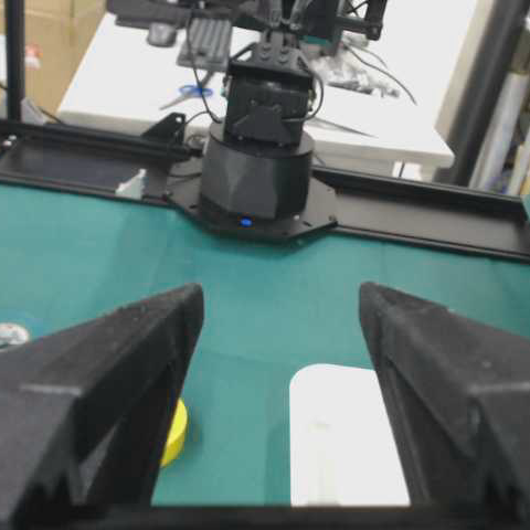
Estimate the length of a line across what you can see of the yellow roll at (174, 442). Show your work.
True size ≈ 4.1 cm
Endpoints: (170, 462), (184, 406)
Apparent size = sqrt((184 - 170)^2 + (462 - 406)^2) = 58 px
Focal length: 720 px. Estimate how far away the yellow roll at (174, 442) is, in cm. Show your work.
Distance from the camera = focal length * true size / apparent size = 720 * 4.1 / 58 = 50.9 cm
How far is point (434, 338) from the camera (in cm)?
10.9
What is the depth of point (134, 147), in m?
0.942
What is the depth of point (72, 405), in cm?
8.7
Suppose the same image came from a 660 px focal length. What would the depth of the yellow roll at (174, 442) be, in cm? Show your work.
Distance from the camera = focal length * true size / apparent size = 660 * 4.1 / 58 = 46.7 cm
